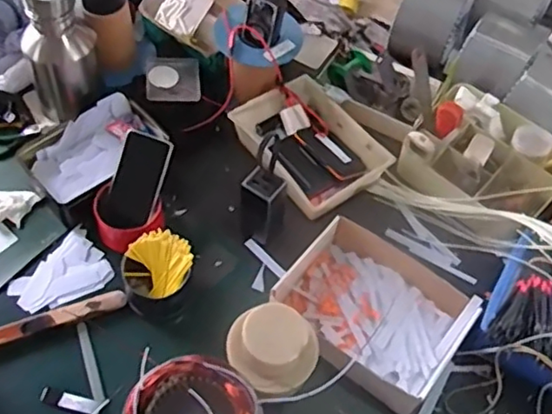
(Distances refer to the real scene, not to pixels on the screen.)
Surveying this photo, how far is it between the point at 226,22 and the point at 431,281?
1.823ft

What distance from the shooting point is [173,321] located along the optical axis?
89.8 cm

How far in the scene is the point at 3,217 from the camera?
958 millimetres

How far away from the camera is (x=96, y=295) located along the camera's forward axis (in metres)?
0.90

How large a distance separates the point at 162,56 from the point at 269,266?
1.551ft

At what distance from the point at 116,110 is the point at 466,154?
1.924 ft

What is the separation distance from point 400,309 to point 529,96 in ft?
1.36

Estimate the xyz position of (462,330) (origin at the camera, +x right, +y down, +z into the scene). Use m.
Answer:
(0.256, 0.170, 0.854)

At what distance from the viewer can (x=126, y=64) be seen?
1.14 metres

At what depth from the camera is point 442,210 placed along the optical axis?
100.7cm

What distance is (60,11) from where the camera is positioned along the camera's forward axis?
92.2cm

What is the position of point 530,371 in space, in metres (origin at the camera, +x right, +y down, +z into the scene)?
(0.322, 0.209, 0.790)

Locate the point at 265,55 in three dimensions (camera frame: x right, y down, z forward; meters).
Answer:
(-0.018, -0.255, 1.026)

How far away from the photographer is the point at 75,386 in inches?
32.39

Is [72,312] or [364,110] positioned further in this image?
[364,110]

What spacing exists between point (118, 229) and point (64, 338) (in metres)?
0.18

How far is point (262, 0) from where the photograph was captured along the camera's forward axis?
97.6 cm

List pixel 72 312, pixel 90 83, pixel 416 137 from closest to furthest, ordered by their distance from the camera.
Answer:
pixel 72 312 < pixel 416 137 < pixel 90 83

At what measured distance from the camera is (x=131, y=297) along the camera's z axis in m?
0.89

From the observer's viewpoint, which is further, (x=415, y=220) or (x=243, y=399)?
(x=415, y=220)

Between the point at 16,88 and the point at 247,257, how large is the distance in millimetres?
525

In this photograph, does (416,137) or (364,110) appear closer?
(416,137)

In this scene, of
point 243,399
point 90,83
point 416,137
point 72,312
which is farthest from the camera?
point 90,83
